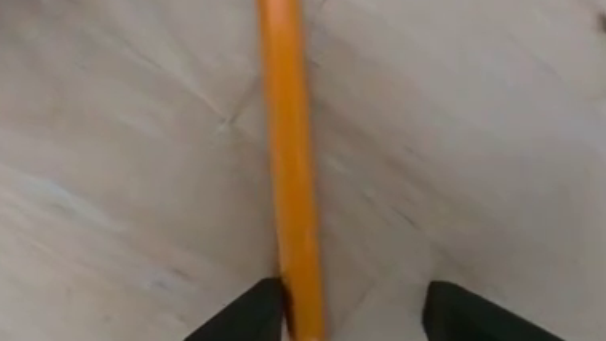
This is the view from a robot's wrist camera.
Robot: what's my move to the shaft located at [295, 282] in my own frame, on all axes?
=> 12 mm to the left, 13 mm up, 16 mm back
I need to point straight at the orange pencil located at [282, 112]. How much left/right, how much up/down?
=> 14 mm to the left, 42 mm up
